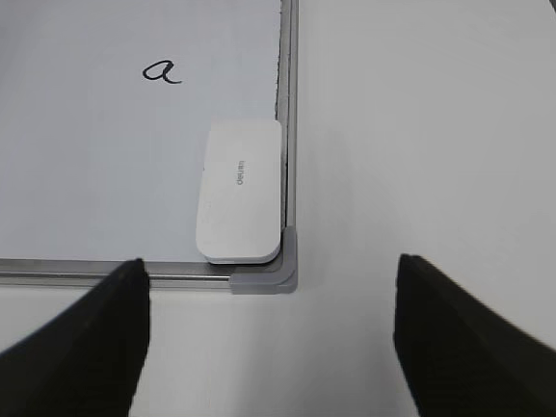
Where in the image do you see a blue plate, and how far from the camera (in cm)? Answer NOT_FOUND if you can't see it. NOT_FOUND
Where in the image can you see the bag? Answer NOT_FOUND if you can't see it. NOT_FOUND
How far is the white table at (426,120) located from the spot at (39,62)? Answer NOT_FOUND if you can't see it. Looks like 39.1 cm.
